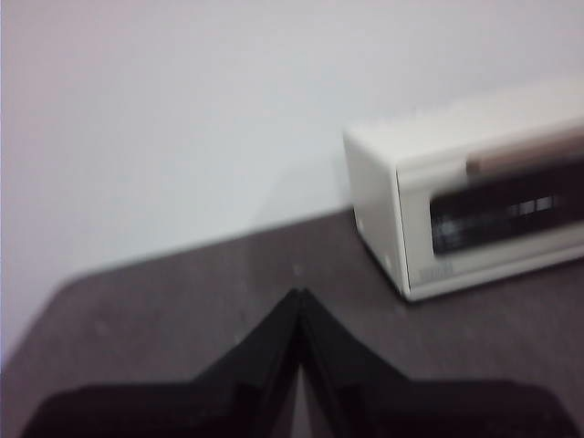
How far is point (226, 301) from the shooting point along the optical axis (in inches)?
24.92

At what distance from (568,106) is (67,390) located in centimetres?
69.0

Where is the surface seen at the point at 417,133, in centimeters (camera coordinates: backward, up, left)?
(-49.6, 10.3, -14.2)

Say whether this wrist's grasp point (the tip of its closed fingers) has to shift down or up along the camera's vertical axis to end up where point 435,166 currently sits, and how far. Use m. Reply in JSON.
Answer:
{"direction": "up", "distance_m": 0.085}

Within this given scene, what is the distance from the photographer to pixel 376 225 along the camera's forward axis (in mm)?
541

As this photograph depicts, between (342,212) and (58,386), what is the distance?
0.546 m

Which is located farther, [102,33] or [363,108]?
[363,108]

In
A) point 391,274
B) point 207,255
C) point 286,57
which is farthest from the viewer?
point 207,255

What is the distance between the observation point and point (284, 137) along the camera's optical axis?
784 mm

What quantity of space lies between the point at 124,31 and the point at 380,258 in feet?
1.791

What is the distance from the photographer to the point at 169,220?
31.50 inches

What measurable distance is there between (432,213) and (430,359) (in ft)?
0.515

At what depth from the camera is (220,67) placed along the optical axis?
0.719 meters

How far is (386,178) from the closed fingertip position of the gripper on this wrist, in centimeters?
34.1

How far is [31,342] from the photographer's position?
63.5 cm

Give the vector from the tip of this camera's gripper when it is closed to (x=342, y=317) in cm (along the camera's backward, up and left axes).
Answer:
(-41.8, -9.8, -5.6)

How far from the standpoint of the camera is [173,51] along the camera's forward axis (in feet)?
2.293

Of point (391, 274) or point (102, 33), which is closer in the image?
point (391, 274)

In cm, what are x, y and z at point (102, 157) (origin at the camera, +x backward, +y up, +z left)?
(-73.9, 11.0, 34.8)

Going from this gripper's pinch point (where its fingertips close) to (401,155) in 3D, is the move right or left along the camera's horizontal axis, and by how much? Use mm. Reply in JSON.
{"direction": "right", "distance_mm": 108}

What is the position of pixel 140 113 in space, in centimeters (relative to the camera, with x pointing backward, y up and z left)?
(-72.4, 18.4, 27.6)

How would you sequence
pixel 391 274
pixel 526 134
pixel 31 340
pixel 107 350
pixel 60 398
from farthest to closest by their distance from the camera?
pixel 31 340 → pixel 107 350 → pixel 391 274 → pixel 526 134 → pixel 60 398

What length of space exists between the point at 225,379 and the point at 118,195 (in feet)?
2.500

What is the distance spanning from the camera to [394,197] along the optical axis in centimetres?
44.1

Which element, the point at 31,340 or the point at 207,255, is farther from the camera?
the point at 207,255

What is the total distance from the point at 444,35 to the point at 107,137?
63.4 centimetres

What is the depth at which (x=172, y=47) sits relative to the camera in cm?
69.7
